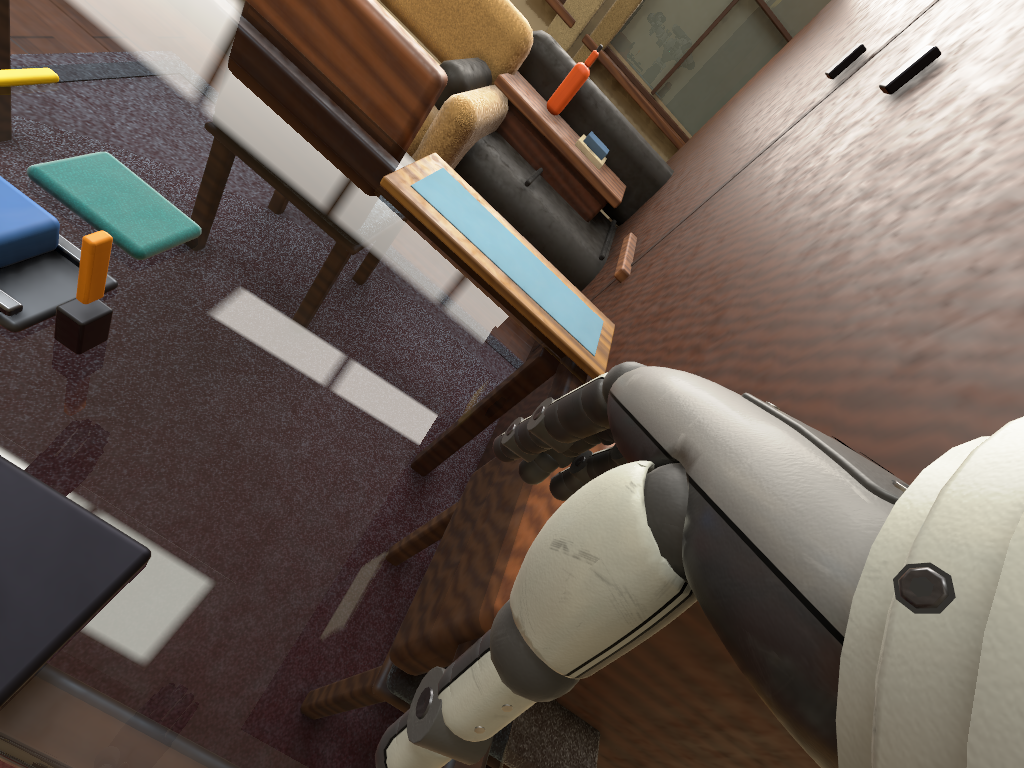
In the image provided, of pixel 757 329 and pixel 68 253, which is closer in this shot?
pixel 68 253

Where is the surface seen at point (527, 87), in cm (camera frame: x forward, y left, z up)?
(230.0, -7.6, 144.7)

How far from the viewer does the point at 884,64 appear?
1.229 m

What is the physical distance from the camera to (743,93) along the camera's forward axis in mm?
2460

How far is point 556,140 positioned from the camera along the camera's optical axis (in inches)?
86.90

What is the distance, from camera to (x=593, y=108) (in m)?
2.360

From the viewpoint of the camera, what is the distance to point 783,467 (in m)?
0.063

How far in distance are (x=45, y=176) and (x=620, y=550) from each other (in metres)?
0.673

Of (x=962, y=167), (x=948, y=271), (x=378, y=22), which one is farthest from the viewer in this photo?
(x=378, y=22)

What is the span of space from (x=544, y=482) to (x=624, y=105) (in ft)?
10.849

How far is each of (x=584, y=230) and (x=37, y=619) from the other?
231.9cm

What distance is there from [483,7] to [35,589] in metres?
2.509

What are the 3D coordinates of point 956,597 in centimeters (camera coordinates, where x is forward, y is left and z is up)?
(3.5, -3.3, -1.6)

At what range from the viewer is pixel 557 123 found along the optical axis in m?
2.299

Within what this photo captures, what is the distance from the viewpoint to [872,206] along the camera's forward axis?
83.1 centimetres

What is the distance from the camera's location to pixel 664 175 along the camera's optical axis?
2.461 m

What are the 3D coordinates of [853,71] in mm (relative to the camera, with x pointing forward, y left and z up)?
(1361, -987, 903)

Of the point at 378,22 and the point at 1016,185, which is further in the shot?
the point at 378,22

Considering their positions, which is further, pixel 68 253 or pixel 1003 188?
pixel 1003 188

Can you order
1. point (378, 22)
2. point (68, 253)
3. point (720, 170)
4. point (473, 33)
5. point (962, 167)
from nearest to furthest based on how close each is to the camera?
point (68, 253)
point (962, 167)
point (378, 22)
point (720, 170)
point (473, 33)

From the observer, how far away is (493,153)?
2.130 meters

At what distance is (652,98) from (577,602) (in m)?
3.638

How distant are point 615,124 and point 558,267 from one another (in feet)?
2.713
